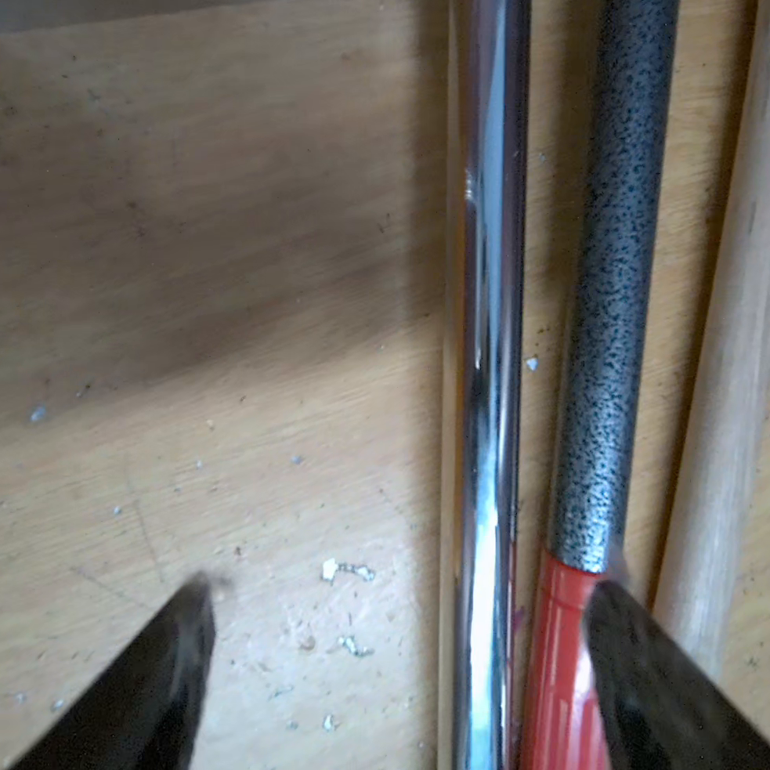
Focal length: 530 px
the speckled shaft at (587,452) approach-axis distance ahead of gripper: 5 centimetres.
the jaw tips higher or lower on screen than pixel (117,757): Higher.
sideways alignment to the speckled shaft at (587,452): 6 centimetres to the right.
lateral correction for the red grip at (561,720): Right.
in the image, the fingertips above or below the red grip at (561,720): Above.
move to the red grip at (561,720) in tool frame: 5 centimetres to the right, 8 centimetres down and 3 centimetres forward.
